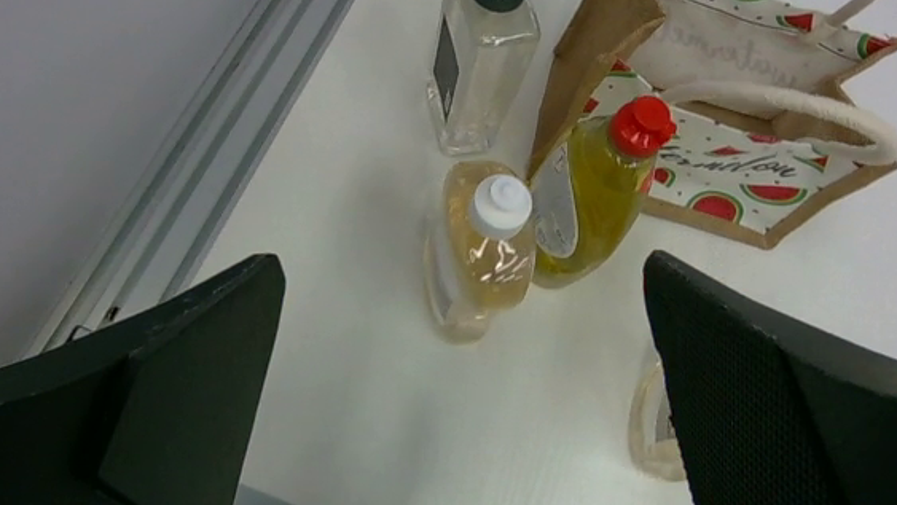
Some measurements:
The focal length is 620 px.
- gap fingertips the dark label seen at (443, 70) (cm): 33.6
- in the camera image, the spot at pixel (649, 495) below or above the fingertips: below
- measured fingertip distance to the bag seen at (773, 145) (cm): 33.7
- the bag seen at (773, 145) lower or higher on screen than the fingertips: higher
